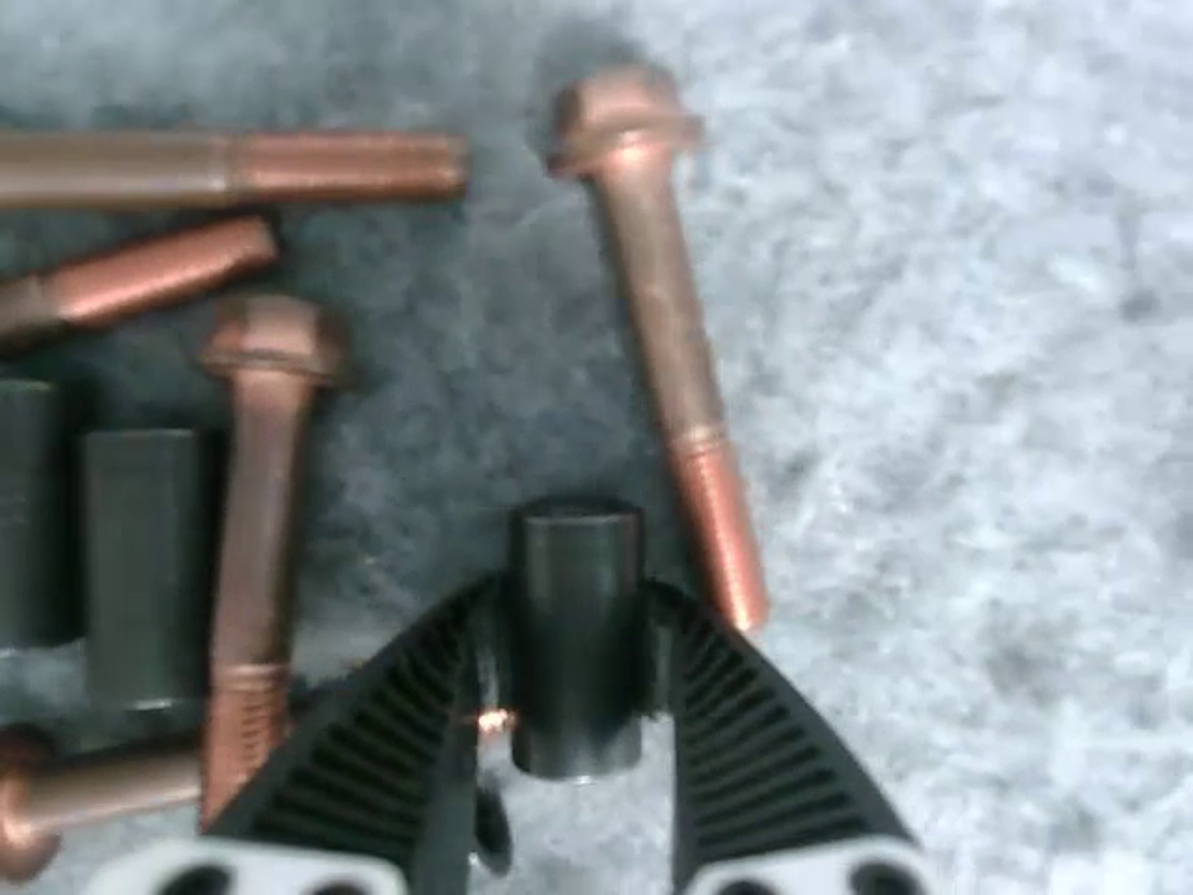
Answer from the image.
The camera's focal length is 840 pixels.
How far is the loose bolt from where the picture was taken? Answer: 105 millimetres
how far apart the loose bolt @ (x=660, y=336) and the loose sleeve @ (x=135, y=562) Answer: 70 millimetres
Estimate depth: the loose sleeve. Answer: 103 millimetres
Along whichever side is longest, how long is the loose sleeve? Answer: 35 millimetres
